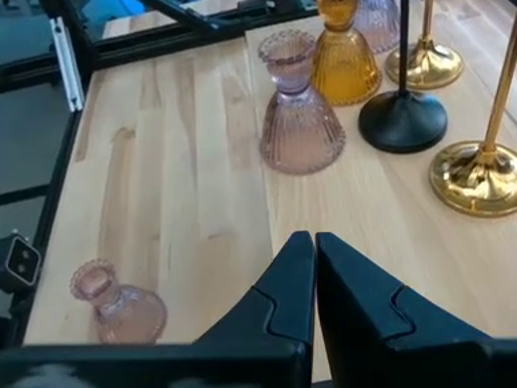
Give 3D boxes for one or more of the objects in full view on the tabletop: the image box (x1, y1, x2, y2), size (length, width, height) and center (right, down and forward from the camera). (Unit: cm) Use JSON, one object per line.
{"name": "pink glass vase", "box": [71, 259, 167, 344], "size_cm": [5.8, 4.1, 9.0], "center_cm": [-12.6, 10.3, 40.4]}

